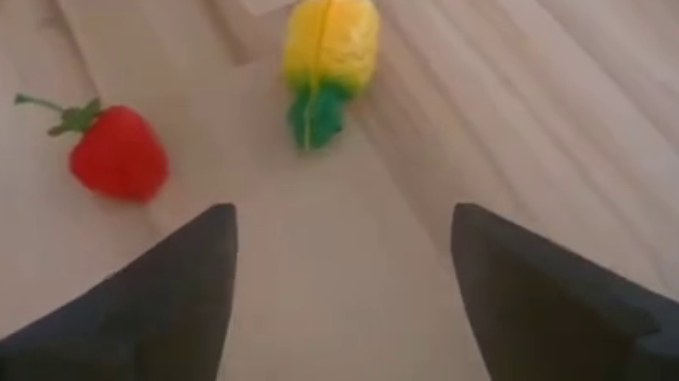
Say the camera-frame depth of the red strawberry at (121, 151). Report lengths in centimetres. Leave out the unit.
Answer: 24
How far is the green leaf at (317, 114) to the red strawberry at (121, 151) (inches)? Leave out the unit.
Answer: 4
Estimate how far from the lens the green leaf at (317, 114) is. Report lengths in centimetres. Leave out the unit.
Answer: 26
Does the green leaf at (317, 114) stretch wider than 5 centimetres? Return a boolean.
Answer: False
